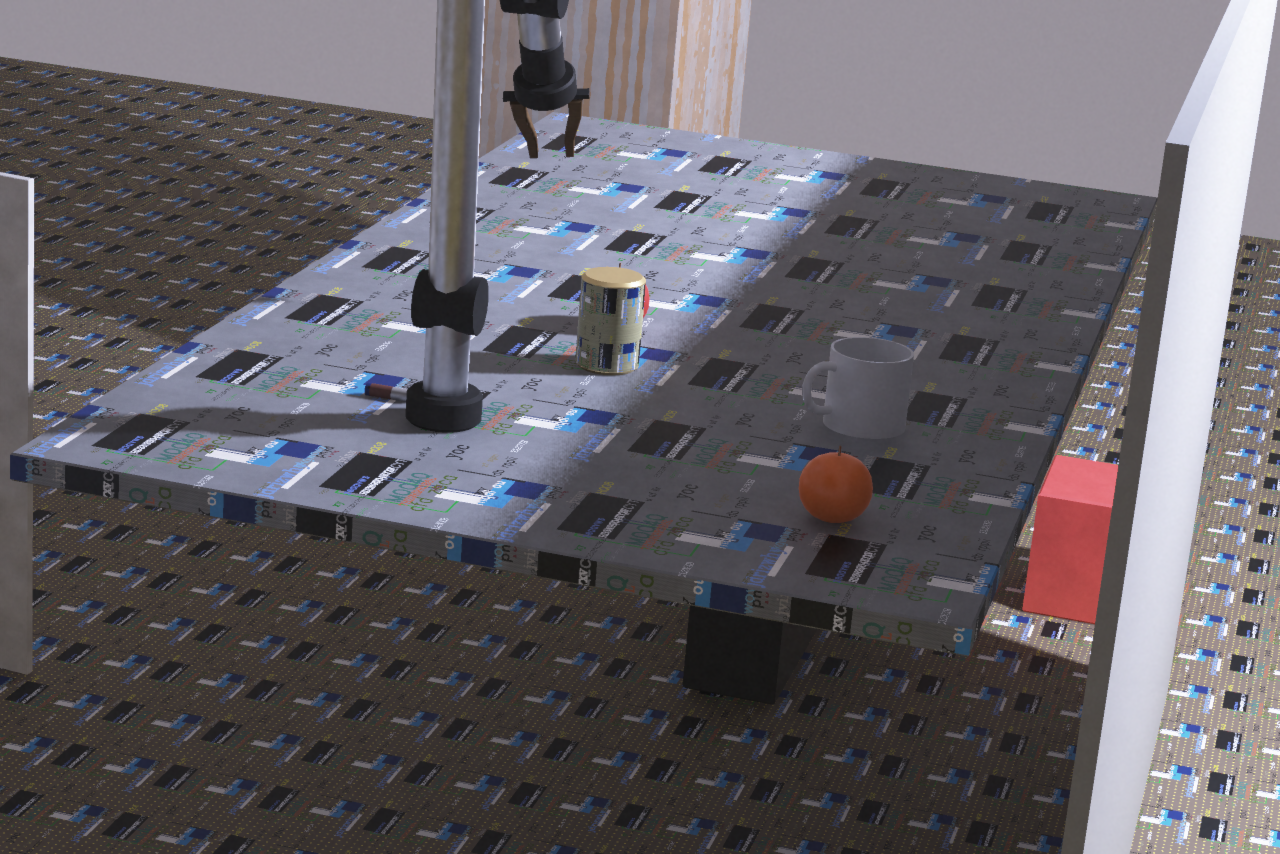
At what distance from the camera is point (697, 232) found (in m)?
3.678

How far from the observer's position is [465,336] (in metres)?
2.819

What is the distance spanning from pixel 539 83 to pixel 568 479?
57.9 centimetres

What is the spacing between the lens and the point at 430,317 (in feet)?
9.186

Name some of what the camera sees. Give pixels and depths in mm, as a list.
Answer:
- mug (864, 387): 2901 mm

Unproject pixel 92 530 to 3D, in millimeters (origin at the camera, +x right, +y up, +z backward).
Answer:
(-947, -179, -4619)

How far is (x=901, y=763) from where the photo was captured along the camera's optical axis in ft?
13.154

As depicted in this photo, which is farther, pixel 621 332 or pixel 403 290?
pixel 403 290

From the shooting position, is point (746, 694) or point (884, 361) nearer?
point (884, 361)

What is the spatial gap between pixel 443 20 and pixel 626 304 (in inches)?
18.70

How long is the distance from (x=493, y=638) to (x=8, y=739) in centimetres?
82.9

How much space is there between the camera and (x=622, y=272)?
3.063 meters

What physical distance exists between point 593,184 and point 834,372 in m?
1.046

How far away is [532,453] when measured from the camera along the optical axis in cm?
279.0

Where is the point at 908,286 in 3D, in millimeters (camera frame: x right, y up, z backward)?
(353, 184, -3505)

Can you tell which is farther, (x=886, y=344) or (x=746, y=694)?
(x=746, y=694)

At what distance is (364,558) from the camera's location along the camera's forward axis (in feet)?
15.082

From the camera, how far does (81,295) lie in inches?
231.78
